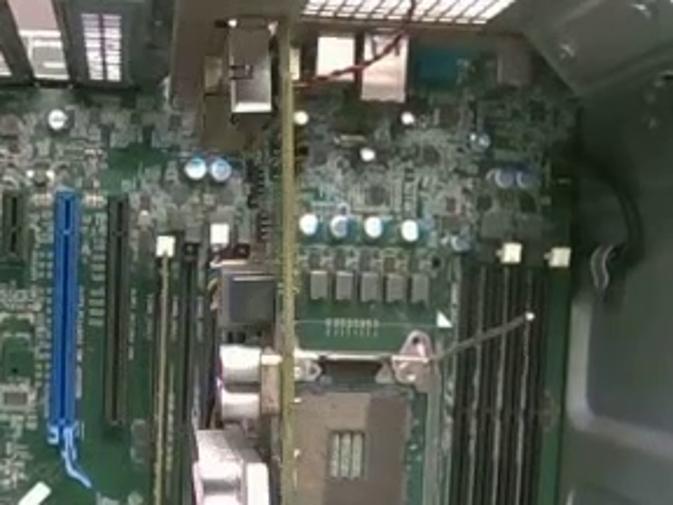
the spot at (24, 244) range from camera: 35.1 cm
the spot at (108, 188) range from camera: 36.5 cm
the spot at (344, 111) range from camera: 38.8 cm
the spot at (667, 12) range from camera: 27.5 cm
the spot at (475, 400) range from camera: 39.4 cm
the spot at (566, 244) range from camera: 40.3 cm
